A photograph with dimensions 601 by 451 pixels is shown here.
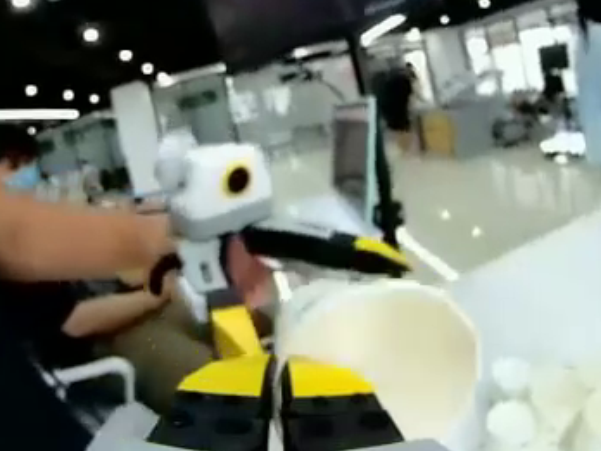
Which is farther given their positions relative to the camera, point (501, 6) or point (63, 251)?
point (501, 6)

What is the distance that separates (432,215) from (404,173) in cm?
150.3

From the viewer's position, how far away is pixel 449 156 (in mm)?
4863

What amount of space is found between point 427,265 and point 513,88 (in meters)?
3.66

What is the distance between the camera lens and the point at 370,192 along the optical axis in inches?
23.92

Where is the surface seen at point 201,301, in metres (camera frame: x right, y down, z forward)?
(-0.063, 0.049, 0.224)

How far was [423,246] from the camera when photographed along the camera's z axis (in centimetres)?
290.3

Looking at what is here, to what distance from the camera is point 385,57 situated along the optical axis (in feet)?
16.94

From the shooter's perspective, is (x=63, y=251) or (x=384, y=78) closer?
(x=63, y=251)

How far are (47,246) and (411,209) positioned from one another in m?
3.71

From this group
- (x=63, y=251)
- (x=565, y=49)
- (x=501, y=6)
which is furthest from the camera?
(x=501, y=6)

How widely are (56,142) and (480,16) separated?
23.016 ft

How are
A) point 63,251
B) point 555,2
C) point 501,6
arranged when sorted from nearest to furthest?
point 63,251, point 555,2, point 501,6

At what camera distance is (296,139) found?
580.0 centimetres

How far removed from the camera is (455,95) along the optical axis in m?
4.89

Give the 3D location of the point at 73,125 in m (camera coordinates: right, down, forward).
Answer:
(-3.701, -1.588, 4.978)

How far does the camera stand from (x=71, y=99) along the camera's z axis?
4.76 m

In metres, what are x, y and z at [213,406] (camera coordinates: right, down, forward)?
(-0.020, 0.044, 0.078)

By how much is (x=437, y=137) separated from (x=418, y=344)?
5336 millimetres

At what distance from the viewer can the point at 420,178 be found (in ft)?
14.77

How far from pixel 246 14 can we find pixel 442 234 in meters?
2.75

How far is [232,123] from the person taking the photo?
18.939 feet

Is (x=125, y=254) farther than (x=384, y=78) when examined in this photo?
No
